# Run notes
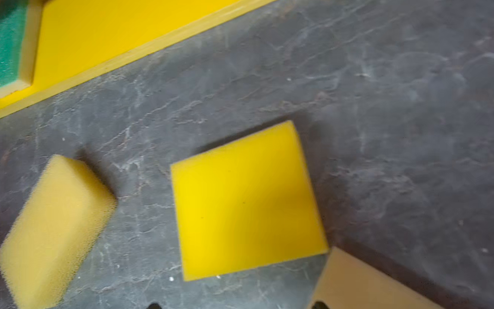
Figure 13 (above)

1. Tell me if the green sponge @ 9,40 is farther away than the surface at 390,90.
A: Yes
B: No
A
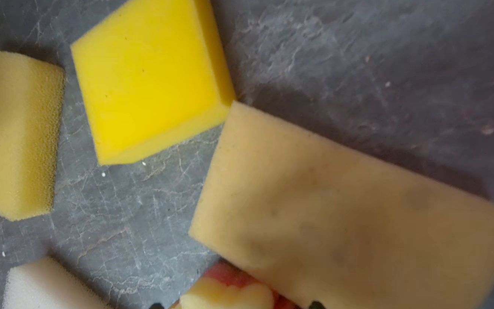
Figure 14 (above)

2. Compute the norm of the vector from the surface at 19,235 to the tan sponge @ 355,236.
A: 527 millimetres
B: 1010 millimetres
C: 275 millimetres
C
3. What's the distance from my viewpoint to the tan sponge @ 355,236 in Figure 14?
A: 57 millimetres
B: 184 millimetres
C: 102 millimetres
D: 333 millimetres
C
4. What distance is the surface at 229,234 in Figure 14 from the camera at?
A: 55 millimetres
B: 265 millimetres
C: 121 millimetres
C
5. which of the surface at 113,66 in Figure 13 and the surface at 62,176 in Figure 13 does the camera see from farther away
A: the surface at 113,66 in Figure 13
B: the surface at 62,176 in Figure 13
A
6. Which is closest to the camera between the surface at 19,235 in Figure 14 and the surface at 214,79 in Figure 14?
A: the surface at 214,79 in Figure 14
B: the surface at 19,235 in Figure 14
A
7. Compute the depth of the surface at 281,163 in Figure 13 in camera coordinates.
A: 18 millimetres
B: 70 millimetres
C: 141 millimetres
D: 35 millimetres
C
